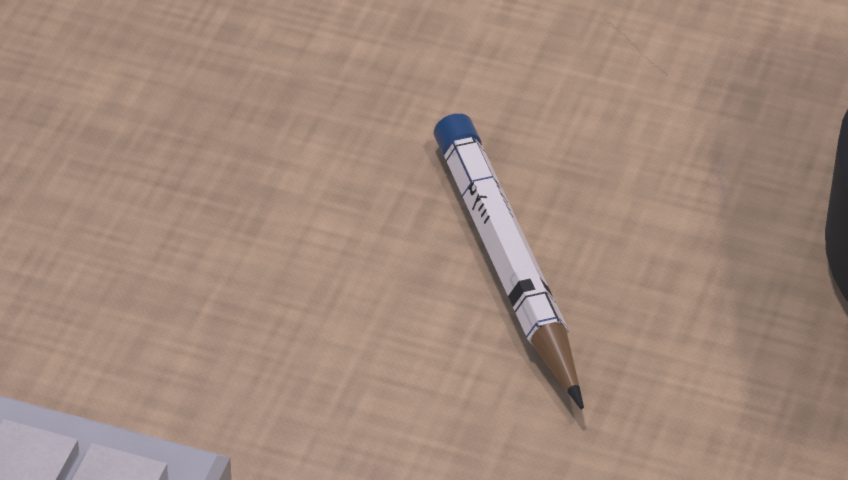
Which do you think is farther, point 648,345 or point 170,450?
point 648,345

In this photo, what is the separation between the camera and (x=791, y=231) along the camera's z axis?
0.69 metres

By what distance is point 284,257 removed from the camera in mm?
679

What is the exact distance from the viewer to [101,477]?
0.61m

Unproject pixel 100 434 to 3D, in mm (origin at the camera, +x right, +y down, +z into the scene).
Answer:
(-65, 39, 625)

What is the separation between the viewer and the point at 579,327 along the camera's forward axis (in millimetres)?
666

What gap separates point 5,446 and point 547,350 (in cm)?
11.5

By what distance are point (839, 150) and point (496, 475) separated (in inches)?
4.00

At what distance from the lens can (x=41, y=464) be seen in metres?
0.61

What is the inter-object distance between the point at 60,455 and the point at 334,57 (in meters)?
0.15

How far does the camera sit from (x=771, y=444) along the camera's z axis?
643 mm

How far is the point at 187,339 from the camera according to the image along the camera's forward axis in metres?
0.66

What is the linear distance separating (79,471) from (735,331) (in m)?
0.15

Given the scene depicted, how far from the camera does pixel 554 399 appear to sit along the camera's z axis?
65.1 centimetres

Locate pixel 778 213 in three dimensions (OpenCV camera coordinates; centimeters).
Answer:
(7.8, -0.6, 69.1)

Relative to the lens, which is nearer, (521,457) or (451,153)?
(521,457)

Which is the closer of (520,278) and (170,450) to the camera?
(170,450)

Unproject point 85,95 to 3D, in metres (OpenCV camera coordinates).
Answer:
(-0.077, -0.033, 0.715)

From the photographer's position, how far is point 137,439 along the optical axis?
0.62 m
